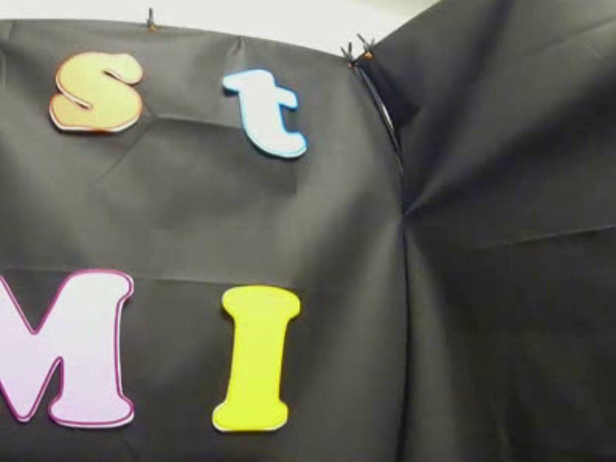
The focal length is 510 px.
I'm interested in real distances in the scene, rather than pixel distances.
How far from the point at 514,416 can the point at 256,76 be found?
34.06 inches

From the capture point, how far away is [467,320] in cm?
92.1

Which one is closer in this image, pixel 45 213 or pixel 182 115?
pixel 45 213

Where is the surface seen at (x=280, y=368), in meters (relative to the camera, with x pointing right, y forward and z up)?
(-0.041, 0.812, -0.256)

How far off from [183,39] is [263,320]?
0.679 meters

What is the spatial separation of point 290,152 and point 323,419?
22.08 inches

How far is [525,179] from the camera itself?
0.855 m

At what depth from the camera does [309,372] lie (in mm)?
839

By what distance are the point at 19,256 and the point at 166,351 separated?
0.286 meters

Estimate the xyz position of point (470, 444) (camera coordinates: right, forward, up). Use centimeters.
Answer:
(33.1, 83.7, -40.4)

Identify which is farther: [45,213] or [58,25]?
[58,25]

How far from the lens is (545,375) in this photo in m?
0.761

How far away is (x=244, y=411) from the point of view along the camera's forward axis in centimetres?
75.7

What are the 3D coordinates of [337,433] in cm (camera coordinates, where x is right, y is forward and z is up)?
(6.9, 82.1, -38.7)

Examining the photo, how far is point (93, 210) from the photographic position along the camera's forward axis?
764 millimetres

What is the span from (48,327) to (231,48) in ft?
2.511

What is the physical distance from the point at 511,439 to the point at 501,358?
0.157 m

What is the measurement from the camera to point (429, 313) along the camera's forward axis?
3.182 feet

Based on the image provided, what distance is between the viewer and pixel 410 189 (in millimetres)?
1084

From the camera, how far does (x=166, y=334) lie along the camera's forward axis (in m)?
0.741

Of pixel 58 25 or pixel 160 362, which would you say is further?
pixel 58 25
